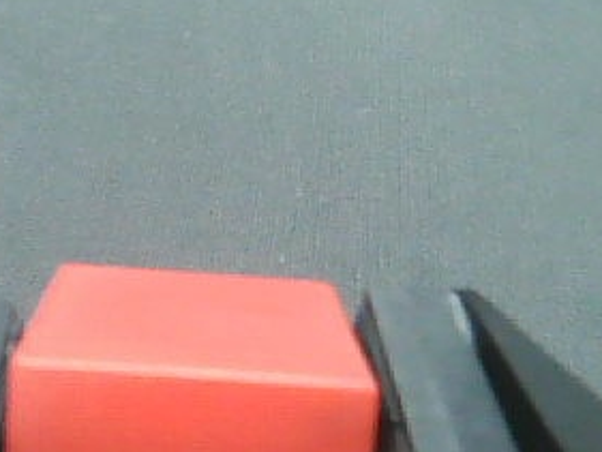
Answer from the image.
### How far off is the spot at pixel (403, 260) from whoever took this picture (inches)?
Depth: 19.6 inches.

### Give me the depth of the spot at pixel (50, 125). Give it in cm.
Its depth is about 53.0 centimeters.

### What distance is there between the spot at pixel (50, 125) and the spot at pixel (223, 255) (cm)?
Best guess: 12.3 centimeters.

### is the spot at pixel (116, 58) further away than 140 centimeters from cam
No.

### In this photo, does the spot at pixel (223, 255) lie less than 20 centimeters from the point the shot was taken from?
No.

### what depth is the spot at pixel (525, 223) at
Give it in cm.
Estimated at 53.2 centimeters.

